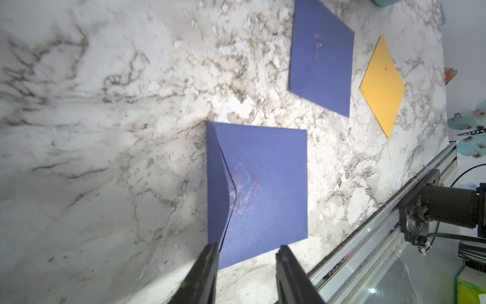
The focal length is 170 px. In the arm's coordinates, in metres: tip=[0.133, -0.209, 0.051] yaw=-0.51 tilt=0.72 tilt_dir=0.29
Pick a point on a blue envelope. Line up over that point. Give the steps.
Blue envelope: at (257, 157)
Spot straight below the gripper: (221, 230)
Offset right in the image ≈ 0.038 m
Offset up in the image ≈ 0.049 m
Image right, in the arm's axes = (cos(yaw), sin(yaw)) = (cos(-0.51), sin(-0.51)) = (0.873, -0.488)
Image up, in the arm's axes = (-sin(yaw), cos(yaw)) = (0.488, 0.873)
Move = offset right · image right + offset up · image up = 0.038 · (0.873, -0.488) + 0.049 · (0.488, 0.873) = (0.057, 0.024) m
Target = tip + move = (0.133, -0.209) + (0.057, 0.024) = (0.190, -0.185) m
Distance to move = √(0.057² + 0.024²) = 0.062 m
Lined up already (within 0.02 m)? 0.062 ≥ 0.02, so no
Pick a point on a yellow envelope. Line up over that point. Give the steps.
Yellow envelope: at (382, 87)
Spot straight below the gripper: (221, 230)
Offset right in the image ≈ 0.277 m
Offset up in the image ≈ 0.155 m
Image right, in the arm's axes = (cos(yaw), sin(yaw)) = (cos(-0.51), sin(-0.51)) = (0.873, -0.488)
Image up, in the arm's axes = (-sin(yaw), cos(yaw)) = (0.488, 0.873)
Move = offset right · image right + offset up · image up = 0.277 · (0.873, -0.488) + 0.155 · (0.488, 0.873) = (0.317, 0.000) m
Target = tip + move = (0.133, -0.209) + (0.317, 0.000) = (0.450, -0.209) m
Distance to move = √(0.317² + 0.000²) = 0.317 m
Lined up already (within 0.02 m)? 0.317 ≥ 0.02, so no
